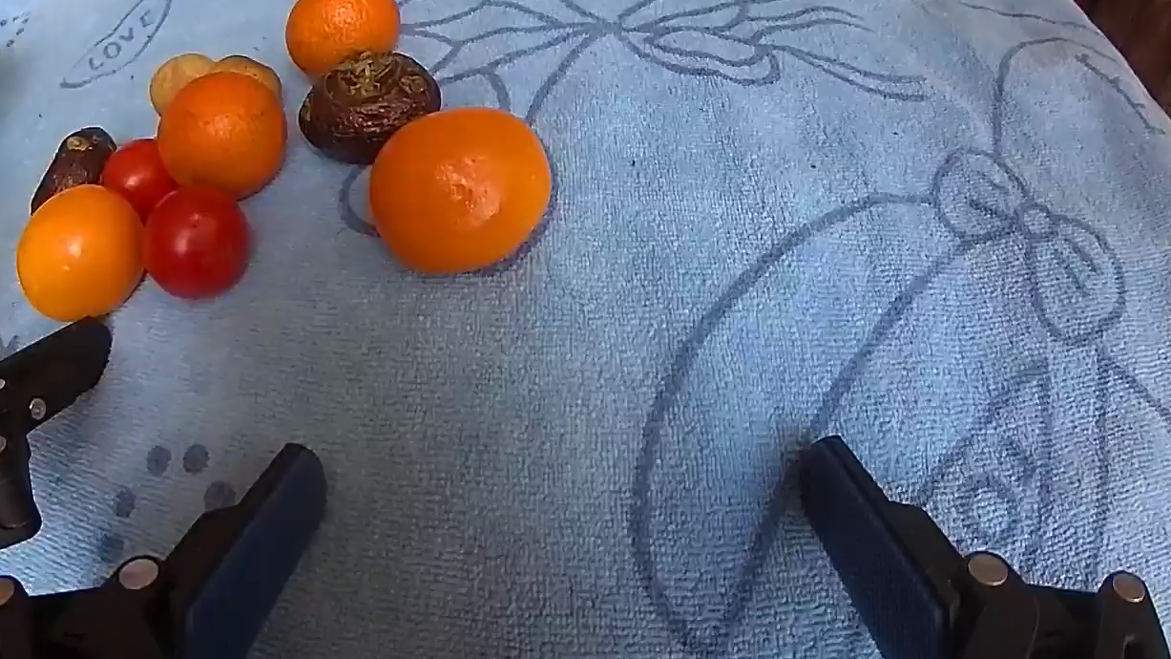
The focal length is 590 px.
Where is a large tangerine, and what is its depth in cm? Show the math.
Position in the image: (460, 188)
Edge pixels: (369, 205), (551, 175)
Span in pixels = √((551 − 369)² + (205 − 175)²) = 184 px
True span ≈ 4.1 cm
Depth = focal length × true span / span in pixels = 590 × 4.1 / 184 = 13.1 cm
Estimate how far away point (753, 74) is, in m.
0.183
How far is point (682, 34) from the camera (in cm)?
19.5
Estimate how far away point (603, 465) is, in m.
0.112
